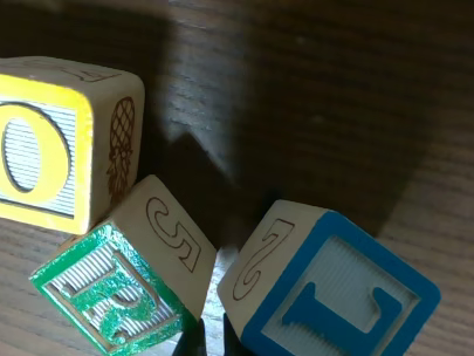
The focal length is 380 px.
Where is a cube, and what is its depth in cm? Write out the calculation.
Pixel: (329, 303)
Endpoints: (243, 246), (401, 355)
Span in the image = sqrt((401 - 243)^2 + (355 - 246)^2) = 192 px
Physical span ≈ 4.1 cm
Depth = focal length * physical span / span in the image = 380 * 4.1 / 192 = 8.1 cm
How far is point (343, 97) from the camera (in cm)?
8.7
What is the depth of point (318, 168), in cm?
9.4
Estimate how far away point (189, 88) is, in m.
0.092
